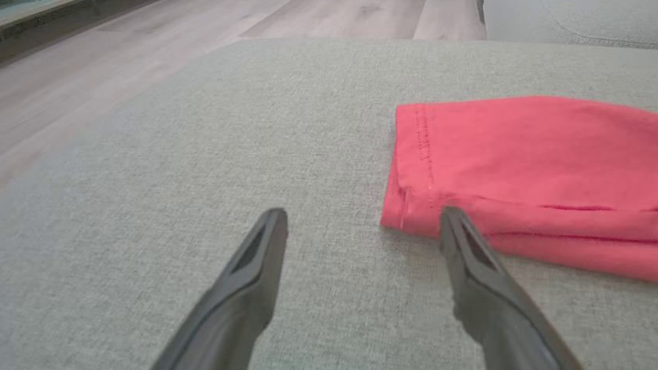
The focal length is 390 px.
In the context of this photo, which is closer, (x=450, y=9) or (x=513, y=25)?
(x=513, y=25)

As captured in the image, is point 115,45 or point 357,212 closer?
point 357,212

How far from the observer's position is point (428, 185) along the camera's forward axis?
0.576ft

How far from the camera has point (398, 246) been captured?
17.3cm

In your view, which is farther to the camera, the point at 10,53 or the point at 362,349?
the point at 10,53

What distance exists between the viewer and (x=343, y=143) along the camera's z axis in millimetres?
238

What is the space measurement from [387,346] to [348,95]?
7.65 inches

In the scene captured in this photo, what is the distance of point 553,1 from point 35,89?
151.7 centimetres

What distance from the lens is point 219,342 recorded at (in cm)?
6.9

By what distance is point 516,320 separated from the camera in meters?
0.068

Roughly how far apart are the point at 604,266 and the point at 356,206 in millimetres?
112

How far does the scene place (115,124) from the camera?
12.16 inches

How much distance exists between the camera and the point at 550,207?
0.524ft

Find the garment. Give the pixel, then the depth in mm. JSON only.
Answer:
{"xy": [606, 180], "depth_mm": 169}

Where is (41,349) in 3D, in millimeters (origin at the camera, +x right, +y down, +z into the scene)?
(-118, 67, 162)

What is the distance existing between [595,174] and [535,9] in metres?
0.650

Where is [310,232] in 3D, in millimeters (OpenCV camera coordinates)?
(-8, 23, 186)

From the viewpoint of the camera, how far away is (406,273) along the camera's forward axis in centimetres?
16.2
